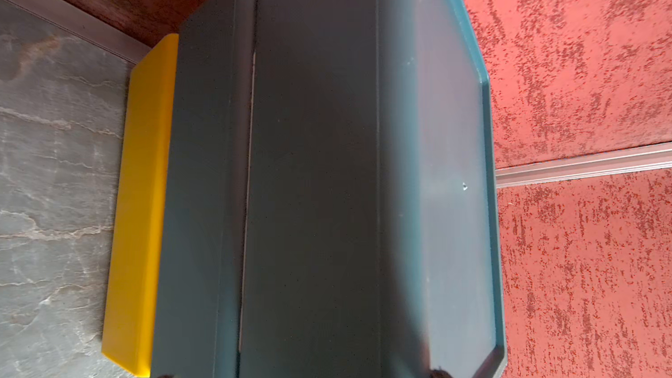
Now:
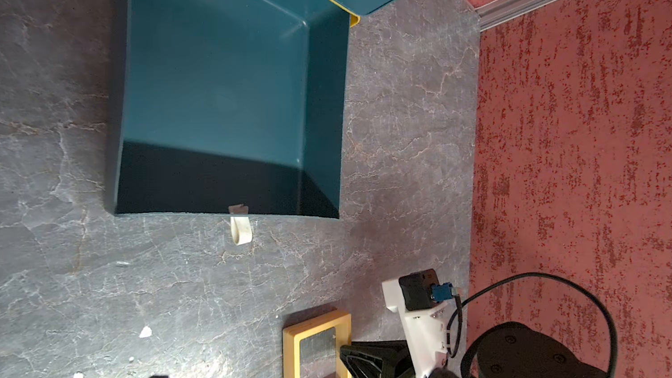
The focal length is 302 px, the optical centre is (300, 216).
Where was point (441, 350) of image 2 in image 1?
out of view
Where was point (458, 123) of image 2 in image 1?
hidden
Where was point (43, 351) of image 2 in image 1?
out of view
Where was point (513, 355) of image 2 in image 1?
moved
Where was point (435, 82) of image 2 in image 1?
hidden
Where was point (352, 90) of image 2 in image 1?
hidden
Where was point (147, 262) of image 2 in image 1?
out of view
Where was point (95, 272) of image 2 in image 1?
out of view
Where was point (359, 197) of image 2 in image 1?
out of view
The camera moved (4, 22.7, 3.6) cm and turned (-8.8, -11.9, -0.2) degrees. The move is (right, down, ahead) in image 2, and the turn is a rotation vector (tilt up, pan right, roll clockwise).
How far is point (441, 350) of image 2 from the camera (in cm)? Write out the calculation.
Match in image 1: out of view, so can't triangulate
Depth by eye ≈ 28.4 cm
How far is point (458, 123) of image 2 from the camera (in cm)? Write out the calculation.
Match in image 1: hidden, so can't triangulate
Depth by eye ≈ 56.2 cm
